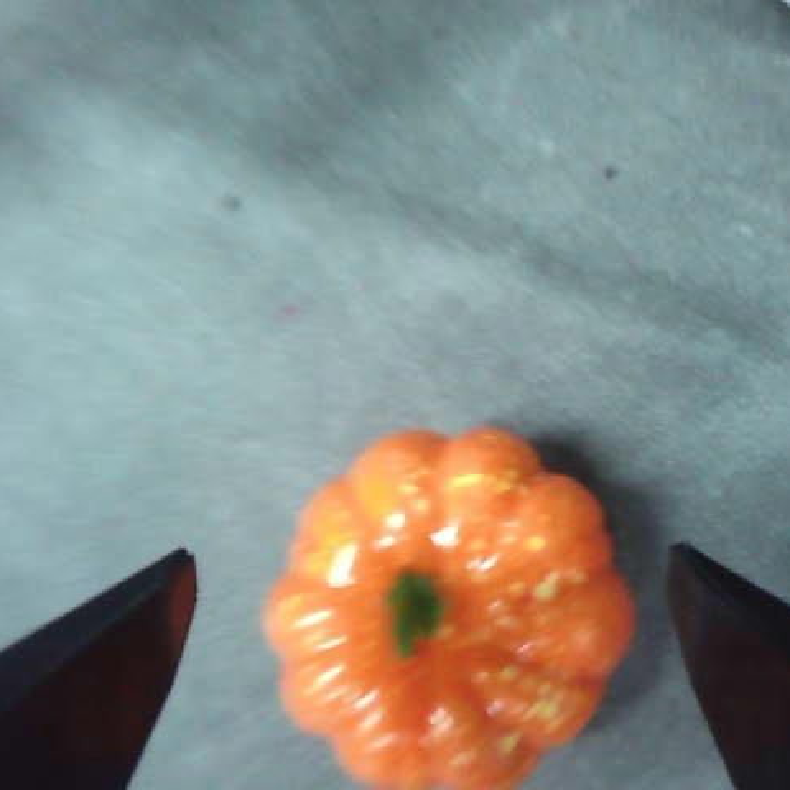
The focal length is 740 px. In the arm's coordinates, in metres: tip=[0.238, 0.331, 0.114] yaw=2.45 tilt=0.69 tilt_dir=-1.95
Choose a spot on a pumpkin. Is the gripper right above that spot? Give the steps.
Pumpkin: pixel (450, 606)
Where the gripper would land: (472, 578)
Offset right in the image: about -0.005 m
Offset up in the image: about -0.005 m
Image right, in the arm's axes = (cos(yaw), sin(yaw)) = (cos(2.45), sin(2.45)) = (-0.770, 0.638)
Image up, in the arm's axes = (-sin(yaw), cos(yaw)) = (-0.638, -0.770)
Move = offset right * image right + offset up * image up = -0.005 * (-0.770, 0.638) + (-0.005) * (-0.638, -0.770) = (0.007, 0.001) m
Target = tip + move = (0.238, 0.331) + (0.007, 0.001) = (0.245, 0.332) m
Distance to move = sqrt(0.007^2 + 0.001^2) = 0.007 m
Lined up (within 0.02 m)? 0.007 < 0.02, so yes
